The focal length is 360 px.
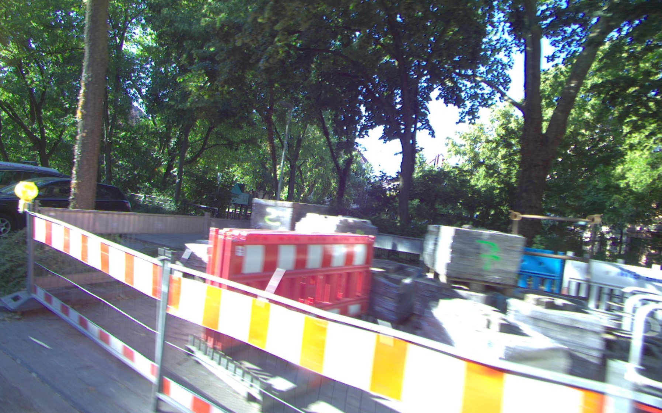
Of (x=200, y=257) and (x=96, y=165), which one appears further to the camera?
(x=96, y=165)

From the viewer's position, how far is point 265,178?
61446mm

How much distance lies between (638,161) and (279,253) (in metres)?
28.6

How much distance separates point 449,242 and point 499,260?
0.61m

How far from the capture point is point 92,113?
535 cm

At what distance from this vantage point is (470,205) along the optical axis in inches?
533

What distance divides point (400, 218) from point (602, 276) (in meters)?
6.66

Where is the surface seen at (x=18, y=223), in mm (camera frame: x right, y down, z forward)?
(-7078, 363, 8381)

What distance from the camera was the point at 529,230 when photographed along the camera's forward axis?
35.4 ft

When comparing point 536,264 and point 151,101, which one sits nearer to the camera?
point 536,264

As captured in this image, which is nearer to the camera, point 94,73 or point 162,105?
point 94,73

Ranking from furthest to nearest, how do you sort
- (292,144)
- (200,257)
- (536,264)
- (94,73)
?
(292,144)
(536,264)
(94,73)
(200,257)

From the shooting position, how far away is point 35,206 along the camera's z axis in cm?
404

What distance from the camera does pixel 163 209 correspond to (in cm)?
1712

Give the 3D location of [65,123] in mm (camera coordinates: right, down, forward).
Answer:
(-17618, -5329, 24653)

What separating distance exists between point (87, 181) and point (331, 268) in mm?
3876

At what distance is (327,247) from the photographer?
4121 millimetres

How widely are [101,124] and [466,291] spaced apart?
222 inches

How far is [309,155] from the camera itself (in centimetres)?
3297

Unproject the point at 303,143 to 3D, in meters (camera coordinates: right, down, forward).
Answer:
(-2.43, -5.40, 32.66)

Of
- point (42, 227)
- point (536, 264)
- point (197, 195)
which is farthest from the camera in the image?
point (197, 195)

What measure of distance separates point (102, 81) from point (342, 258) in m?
4.38

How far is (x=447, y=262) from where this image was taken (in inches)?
167
